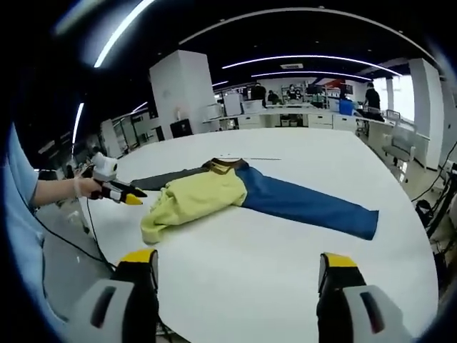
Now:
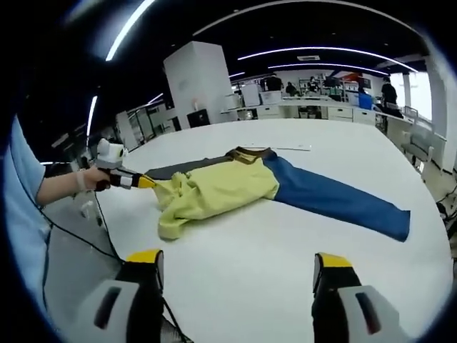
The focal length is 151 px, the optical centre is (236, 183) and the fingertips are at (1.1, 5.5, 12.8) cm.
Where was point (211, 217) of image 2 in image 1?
[186, 222]
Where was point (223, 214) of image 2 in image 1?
[196, 220]
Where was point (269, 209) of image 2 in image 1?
[237, 215]
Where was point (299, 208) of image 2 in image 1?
[265, 213]
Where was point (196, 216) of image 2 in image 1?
[172, 222]
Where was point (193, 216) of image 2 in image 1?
[170, 222]
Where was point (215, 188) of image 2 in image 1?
[190, 197]
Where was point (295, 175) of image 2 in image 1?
[264, 183]
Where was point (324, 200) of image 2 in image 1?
[290, 205]
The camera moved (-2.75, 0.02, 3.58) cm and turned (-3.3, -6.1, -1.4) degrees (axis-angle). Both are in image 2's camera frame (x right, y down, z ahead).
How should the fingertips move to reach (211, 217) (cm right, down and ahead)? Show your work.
Match in image 1: (186, 222)
Lens distortion: small
Corrected for the turn = (186, 222) rotated by (3.3, 6.1, 1.4) degrees = (203, 211)
Parallax in x = 203 - 211 = -8 px, too small to triangulate
Depth: about 30.0 cm
Right of the camera = (x - centre x) * depth / focal length = (211 - 236) * 30.0 / 151 = -5.0 cm
Down from the camera = (y - centre y) * depth / focal length = (217 - 183) * 30.0 / 151 = 6.8 cm
From the fingertips = (right, down, depth) - fingertips = (-5.0, 6.8, 30.0) - (1.1, 5.5, 12.8) = (-6.1, 1.3, 17.2) cm
Is that point where the fingertips would close? no
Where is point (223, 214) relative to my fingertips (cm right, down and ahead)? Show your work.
Match in image 1: (196, 220)
Lens distortion: too large to triangulate
Depth: about 29.9 cm
Right of the camera: about -2.7 cm
Down from the camera: about 6.3 cm
From the fingertips = (right, down, depth) - fingertips = (-2.7, 6.3, 29.9) - (1.1, 5.5, 12.8) = (-3.8, 0.8, 17.1) cm
Is that point where the fingertips would close? no
